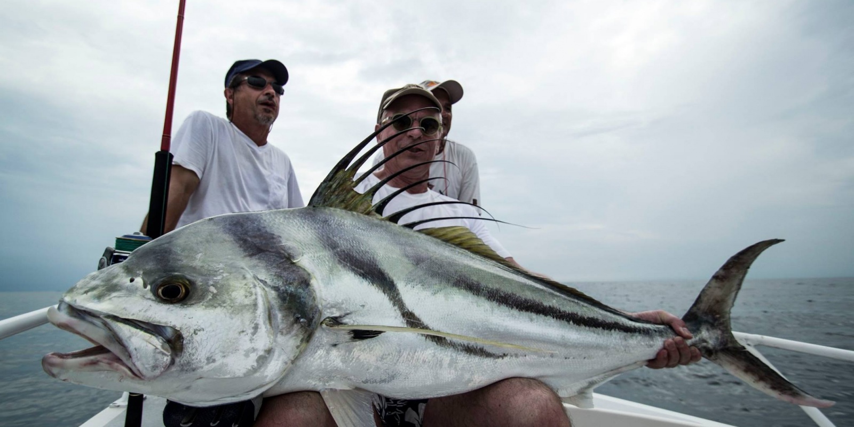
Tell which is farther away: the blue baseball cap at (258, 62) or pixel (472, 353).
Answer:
the blue baseball cap at (258, 62)
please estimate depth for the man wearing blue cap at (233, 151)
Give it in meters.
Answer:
It's roughly 1.527 meters from the lens.
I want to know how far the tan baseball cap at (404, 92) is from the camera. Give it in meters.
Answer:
1.556 meters or so.
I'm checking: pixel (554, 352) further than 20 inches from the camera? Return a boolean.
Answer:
True
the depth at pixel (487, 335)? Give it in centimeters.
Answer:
The camera is 98.1 centimeters from pixel (487, 335).
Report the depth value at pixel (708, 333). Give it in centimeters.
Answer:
Estimated at 123.6 centimeters.
